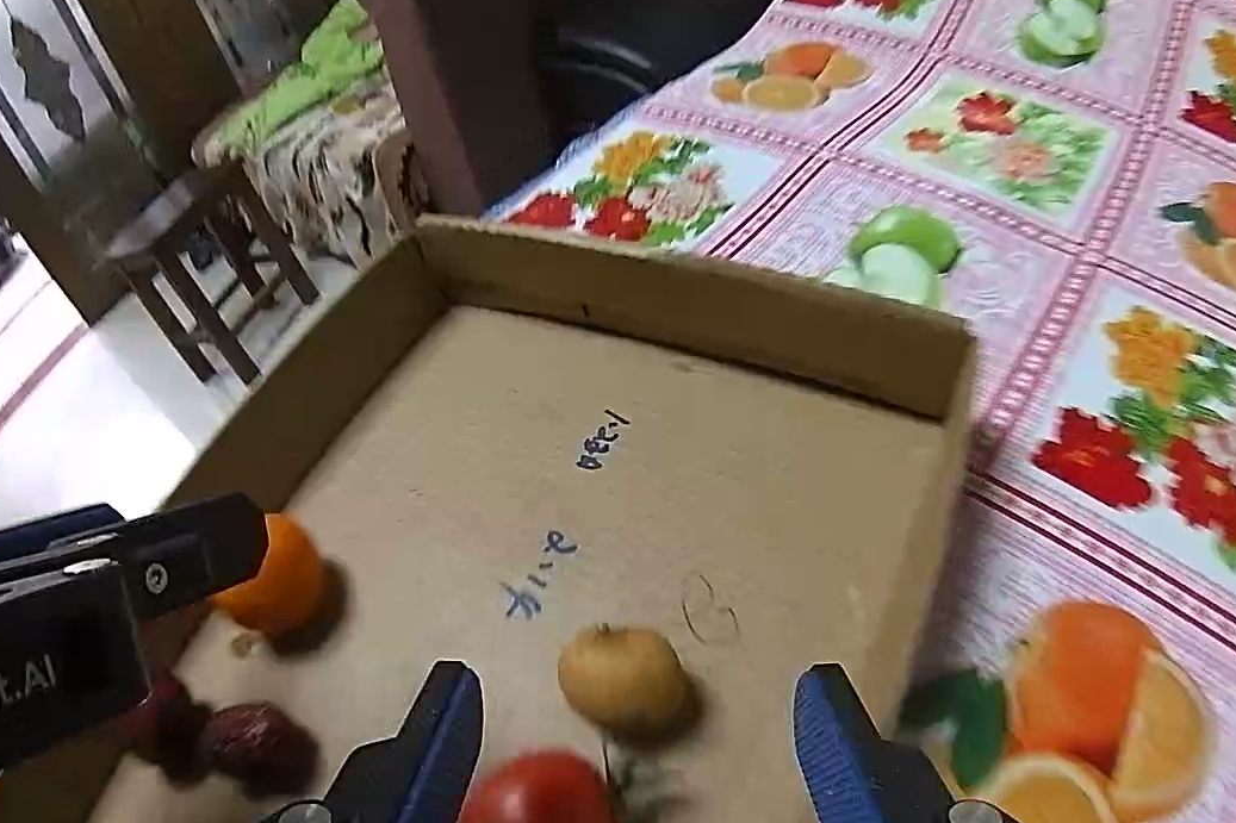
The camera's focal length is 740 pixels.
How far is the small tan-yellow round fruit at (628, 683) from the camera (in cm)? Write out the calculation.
Real span ≈ 2.5 cm
Endpoints: (583, 718), (674, 649)
Apparent span = √((674 − 583)² + (718 − 649)²) = 114 px
Depth = focal length × real span / apparent span = 740 × 2.5 / 114 = 16.2 cm
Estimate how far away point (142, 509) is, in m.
1.522
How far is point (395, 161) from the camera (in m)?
1.332
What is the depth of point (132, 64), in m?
1.961
